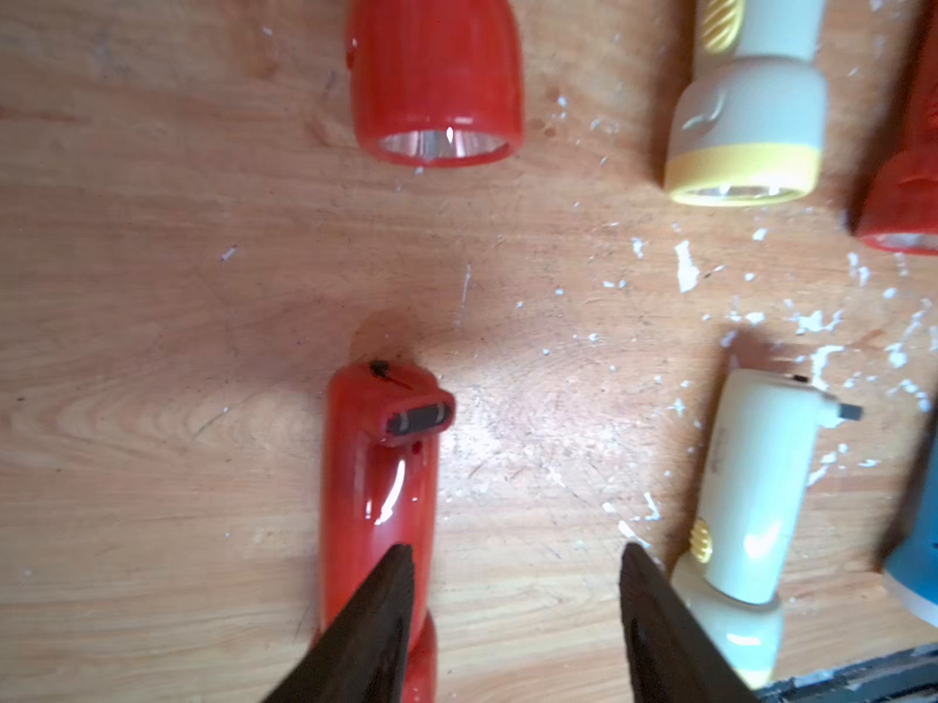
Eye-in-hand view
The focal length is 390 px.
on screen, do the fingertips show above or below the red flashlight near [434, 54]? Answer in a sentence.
In the image, the fingertips are below the red flashlight near [434, 54].
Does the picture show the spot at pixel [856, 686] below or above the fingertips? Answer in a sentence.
In the picture, the spot at pixel [856, 686] is below the fingertips.
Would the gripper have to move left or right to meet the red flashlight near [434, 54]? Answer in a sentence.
From the hand's current position, the red flashlight near [434, 54] is to the left.
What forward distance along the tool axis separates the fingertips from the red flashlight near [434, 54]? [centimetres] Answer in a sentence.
The red flashlight near [434, 54] lies ahead of the gripper tips, along the gripper axis, by 4.9 cm.
